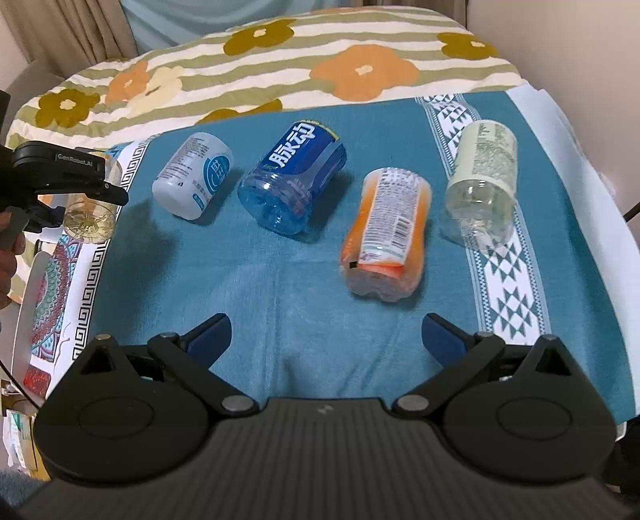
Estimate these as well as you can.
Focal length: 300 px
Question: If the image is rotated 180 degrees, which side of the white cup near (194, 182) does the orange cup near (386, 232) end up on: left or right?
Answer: Left.

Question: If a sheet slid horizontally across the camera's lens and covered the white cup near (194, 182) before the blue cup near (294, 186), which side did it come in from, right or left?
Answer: Left.

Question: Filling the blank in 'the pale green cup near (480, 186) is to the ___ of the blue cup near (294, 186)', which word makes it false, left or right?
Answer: Left.

